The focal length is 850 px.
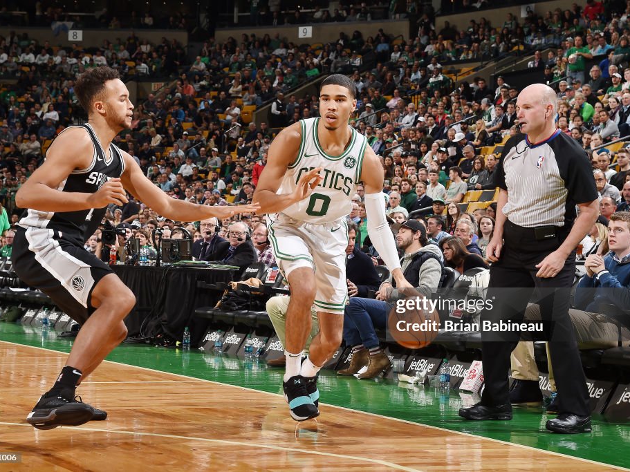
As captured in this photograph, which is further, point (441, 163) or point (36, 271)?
point (441, 163)

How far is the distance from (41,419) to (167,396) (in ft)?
7.07

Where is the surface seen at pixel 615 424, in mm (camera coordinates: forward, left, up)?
(5562, -1955, -1230)

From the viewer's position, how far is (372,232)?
5.46m

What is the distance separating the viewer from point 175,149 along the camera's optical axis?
81.8 ft

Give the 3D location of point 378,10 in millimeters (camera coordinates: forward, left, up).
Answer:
(28886, -2151, 7620)

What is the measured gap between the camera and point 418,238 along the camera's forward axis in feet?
26.2

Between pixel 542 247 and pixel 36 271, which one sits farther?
pixel 542 247

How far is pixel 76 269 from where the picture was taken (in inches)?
170

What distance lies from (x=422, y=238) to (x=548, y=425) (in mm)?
3100

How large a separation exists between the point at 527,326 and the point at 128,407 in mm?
2644

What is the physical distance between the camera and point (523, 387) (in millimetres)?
6333

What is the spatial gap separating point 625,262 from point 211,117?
21.8 meters

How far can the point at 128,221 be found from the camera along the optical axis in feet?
53.0

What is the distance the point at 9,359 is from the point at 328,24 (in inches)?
910

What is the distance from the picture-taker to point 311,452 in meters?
4.18

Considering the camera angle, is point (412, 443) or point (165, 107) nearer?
point (412, 443)

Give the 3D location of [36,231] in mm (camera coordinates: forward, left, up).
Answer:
(4378, 1427, 25)

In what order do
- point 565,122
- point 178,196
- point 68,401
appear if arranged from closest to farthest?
point 68,401 → point 565,122 → point 178,196

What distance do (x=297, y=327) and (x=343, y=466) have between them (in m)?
1.31

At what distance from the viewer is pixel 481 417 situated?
551 cm

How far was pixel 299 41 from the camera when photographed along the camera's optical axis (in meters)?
30.1

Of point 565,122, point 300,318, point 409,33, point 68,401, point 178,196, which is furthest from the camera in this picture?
point 409,33
